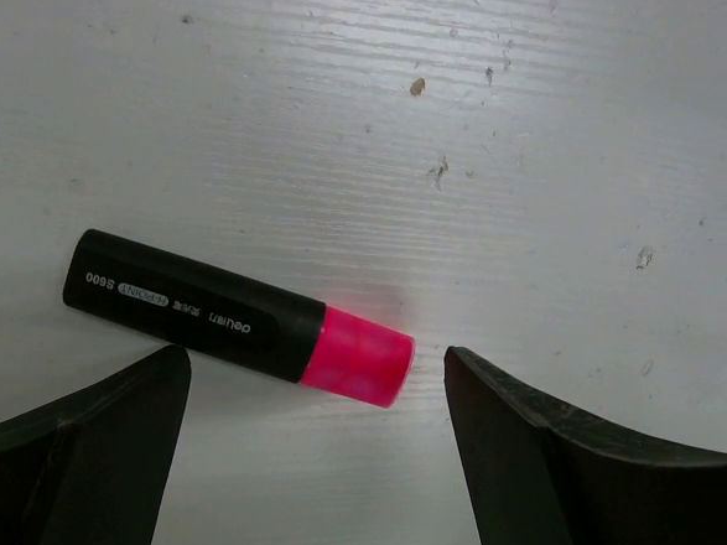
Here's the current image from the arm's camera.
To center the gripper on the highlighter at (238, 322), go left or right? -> left
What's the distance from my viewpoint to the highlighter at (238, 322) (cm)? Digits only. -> 14.4
